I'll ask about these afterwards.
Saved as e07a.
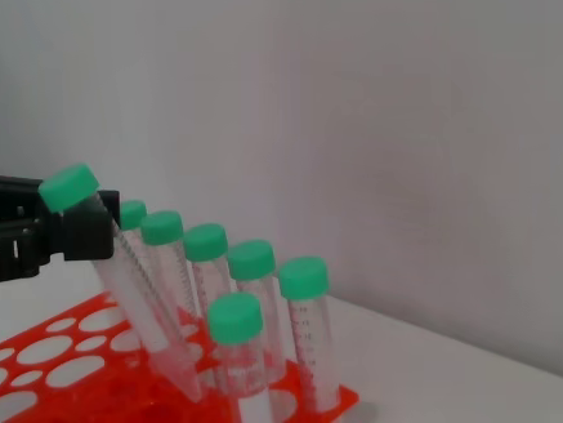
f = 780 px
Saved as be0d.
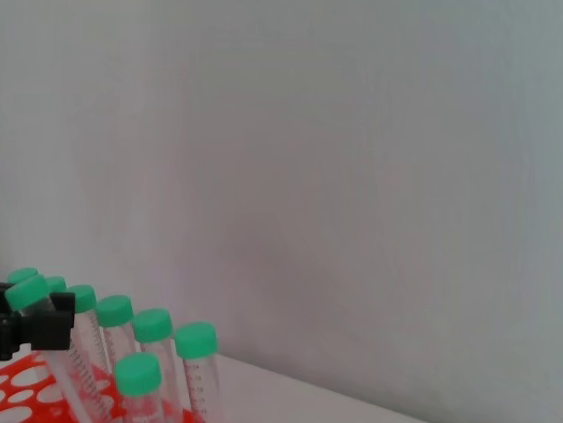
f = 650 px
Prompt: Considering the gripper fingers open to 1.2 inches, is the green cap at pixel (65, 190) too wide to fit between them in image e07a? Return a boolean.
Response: False

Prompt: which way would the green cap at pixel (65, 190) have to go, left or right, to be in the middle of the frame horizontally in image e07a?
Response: Right

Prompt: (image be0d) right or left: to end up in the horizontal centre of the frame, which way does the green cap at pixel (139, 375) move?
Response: Right

